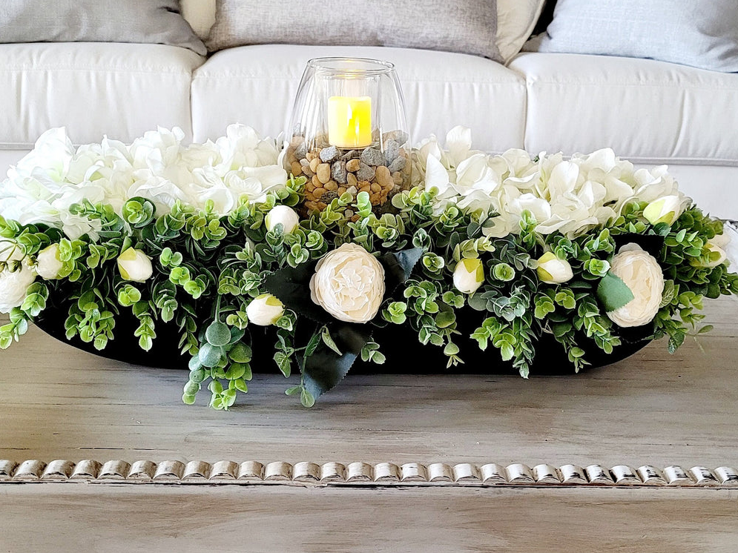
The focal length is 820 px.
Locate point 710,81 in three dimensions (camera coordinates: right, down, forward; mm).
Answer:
(743, -425, 1778)

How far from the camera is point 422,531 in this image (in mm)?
579

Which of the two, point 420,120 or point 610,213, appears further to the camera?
point 420,120

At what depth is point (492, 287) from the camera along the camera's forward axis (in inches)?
28.5

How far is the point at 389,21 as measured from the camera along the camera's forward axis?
1901 millimetres

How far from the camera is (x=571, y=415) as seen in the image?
716mm

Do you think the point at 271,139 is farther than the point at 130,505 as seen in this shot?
Yes

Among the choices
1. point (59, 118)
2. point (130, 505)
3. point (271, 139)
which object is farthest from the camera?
point (59, 118)

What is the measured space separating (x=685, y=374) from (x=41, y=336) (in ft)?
2.13

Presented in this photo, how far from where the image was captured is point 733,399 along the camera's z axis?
29.7 inches

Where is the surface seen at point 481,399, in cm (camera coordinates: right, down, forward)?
(10, 11, 74)

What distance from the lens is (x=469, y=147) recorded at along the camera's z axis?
2.89 ft

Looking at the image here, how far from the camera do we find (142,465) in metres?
0.58

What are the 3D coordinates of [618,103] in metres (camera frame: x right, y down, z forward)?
(0.53, -0.37, 1.74)

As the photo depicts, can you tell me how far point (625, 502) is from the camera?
1.89 feet

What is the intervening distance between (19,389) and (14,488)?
20cm

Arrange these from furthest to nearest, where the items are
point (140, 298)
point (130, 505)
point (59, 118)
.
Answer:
point (59, 118), point (140, 298), point (130, 505)

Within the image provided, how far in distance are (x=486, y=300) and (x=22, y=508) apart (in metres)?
0.40

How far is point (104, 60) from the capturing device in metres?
1.70

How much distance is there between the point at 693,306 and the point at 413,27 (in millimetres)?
1288

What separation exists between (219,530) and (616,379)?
1.35 feet

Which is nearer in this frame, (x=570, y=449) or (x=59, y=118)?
(x=570, y=449)

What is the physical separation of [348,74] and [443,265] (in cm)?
22
